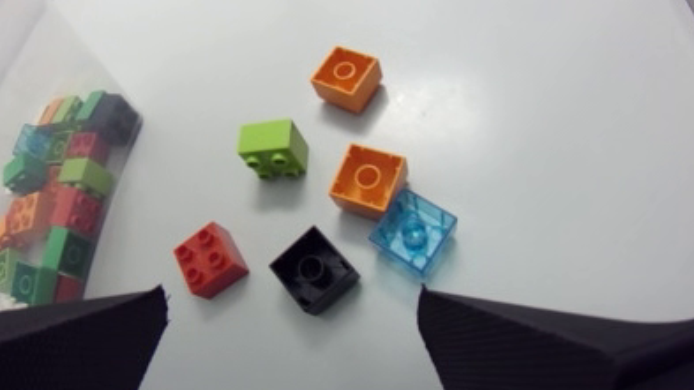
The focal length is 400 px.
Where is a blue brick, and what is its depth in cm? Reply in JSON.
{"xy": [410, 233], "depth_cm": 18.4}
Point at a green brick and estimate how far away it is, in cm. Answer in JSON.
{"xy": [269, 143], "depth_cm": 22.0}
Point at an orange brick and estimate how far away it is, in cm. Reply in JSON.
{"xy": [348, 75], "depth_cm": 23.3}
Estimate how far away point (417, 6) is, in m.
0.263
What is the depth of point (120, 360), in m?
0.078
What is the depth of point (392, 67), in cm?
24.9
